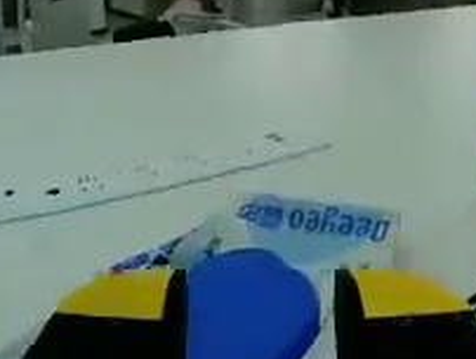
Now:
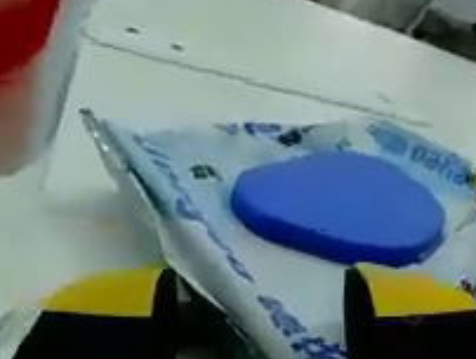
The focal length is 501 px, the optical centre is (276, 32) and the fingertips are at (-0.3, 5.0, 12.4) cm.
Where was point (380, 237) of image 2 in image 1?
[252, 358]
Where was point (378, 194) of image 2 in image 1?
[248, 301]
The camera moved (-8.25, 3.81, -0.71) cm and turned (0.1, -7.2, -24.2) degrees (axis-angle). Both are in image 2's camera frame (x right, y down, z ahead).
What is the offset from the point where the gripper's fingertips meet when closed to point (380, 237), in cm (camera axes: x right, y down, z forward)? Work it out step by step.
Match in image 1: (252, 358)
Lens distortion: too large to triangulate
Depth ≈ 15.8 cm
Right of the camera ≈ 3.6 cm
Down from the camera ≈ 6.9 cm
Offset = (right, down, depth) − fingertips = (3.6, 6.9, 15.8) − (-0.3, 5.0, 12.4) = (3.9, 1.9, 3.4) cm
If I closed now, would that point be between the fingertips? no
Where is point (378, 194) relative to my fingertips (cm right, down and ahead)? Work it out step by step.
Match in image 1: (248, 301)
Lens distortion: too large to triangulate
Depth ≈ 19.1 cm
Right of the camera ≈ 4.1 cm
Down from the camera ≈ 6.5 cm
Offset = (right, down, depth) − fingertips = (4.1, 6.5, 19.1) − (-0.3, 5.0, 12.4) = (4.4, 1.5, 6.7) cm
If I closed now, would that point be between the fingertips? no
